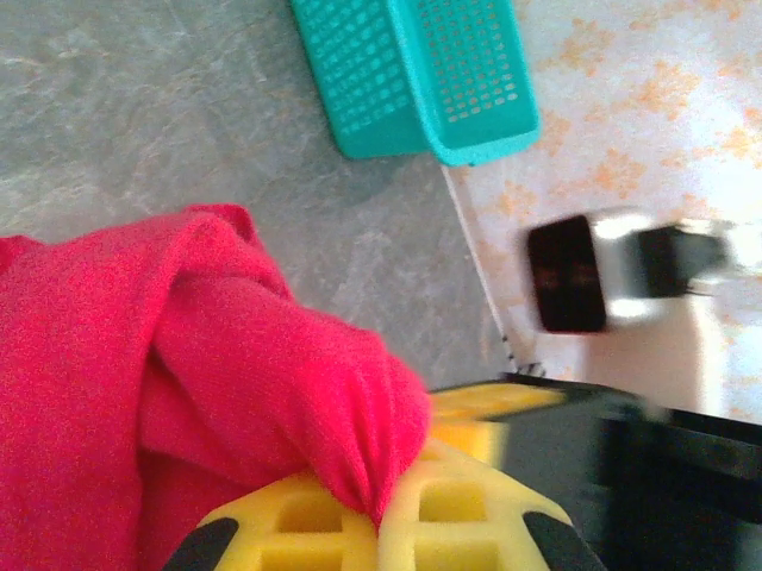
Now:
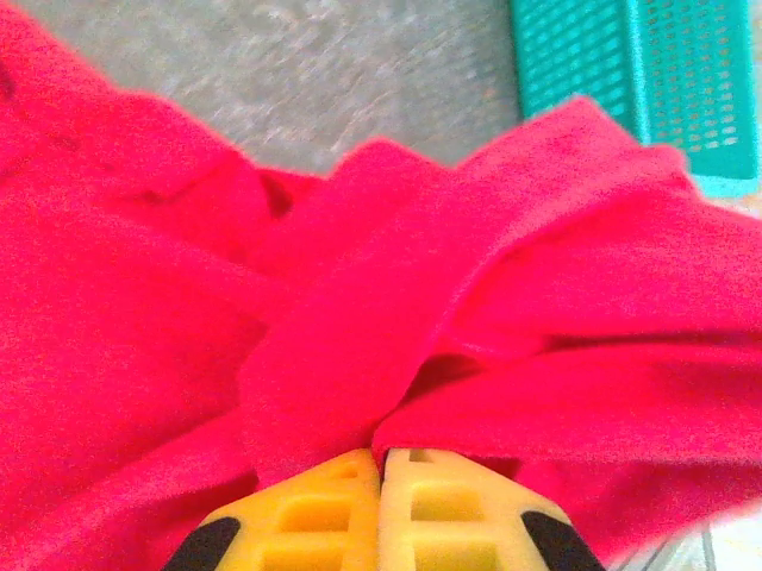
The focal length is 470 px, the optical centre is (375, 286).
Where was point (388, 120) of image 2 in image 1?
[182, 148]
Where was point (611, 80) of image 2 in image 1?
[390, 72]
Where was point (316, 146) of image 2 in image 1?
[105, 198]
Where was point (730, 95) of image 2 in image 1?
[504, 56]
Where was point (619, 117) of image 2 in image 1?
[404, 109]
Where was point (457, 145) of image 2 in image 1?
[264, 154]
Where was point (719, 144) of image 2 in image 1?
[504, 100]
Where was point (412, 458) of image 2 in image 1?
moved
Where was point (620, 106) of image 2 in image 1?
[403, 98]
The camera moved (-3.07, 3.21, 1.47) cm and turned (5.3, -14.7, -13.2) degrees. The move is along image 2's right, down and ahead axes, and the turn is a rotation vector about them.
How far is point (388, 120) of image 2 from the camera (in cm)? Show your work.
Match in image 1: (182, 148)
Lens distortion: small
Corrected for the turn = (182, 148) rotated by (-5.3, 14.7, 13.2) degrees = (342, 177)
Parallax in y = 177 - 120 = 57 px
Pixels from centre = 177 - 286 = -109 px
Depth = (focal length * move down - pixels from centre * move ahead) / parallax = (470 * 3.21 - (-109) * 1.47) / 57 = (1508.7 - (-160.23)) / 57 = 1668.93 / 57 = 29.3 cm
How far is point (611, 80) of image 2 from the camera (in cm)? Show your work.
Match in image 1: (390, 72)
Lens distortion: small
Corrected for the turn = (390, 72) rotated by (-5.3, 14.7, 13.2) degrees = (556, 135)
Parallax in x = 556 - 611 = -55 px
Pixels from centre = 556 - 375 = 181 px
Depth = (focal length * move right - pixels from centre * move ahead) / parallax = (470 * (-3.07) - 181 * 1.47) / (-55) = (-1442.9 - 266.07) / (-55) = -1708.97 / (-55) = 31.1 cm
